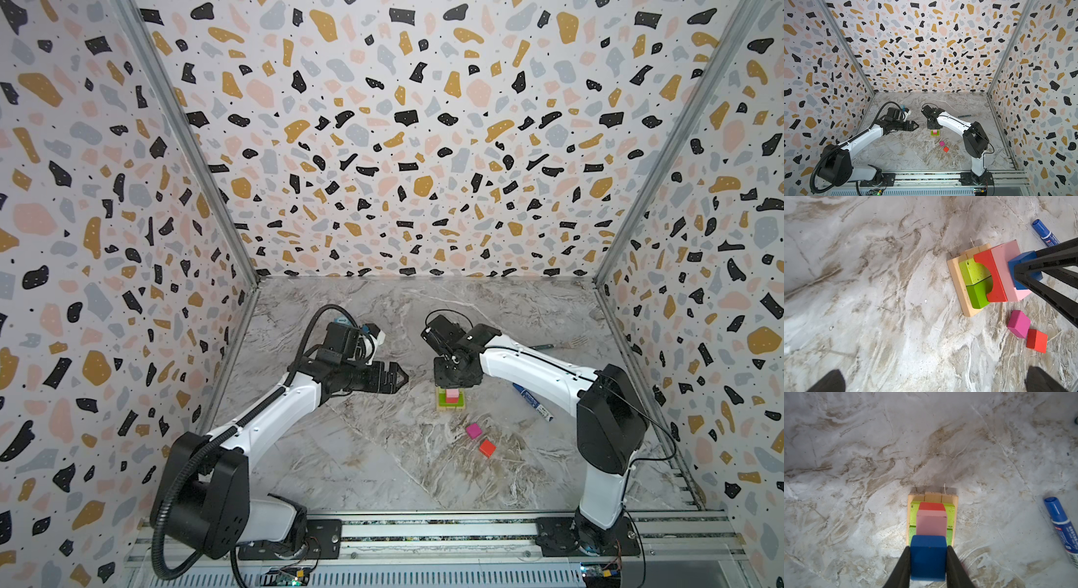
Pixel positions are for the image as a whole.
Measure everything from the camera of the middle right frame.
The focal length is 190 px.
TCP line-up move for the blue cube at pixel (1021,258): right by 87 mm, then up by 16 mm
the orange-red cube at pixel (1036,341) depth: 305 mm
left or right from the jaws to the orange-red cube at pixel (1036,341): right
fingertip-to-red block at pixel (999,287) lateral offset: right by 73 mm
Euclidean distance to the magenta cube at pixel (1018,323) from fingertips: 232 mm
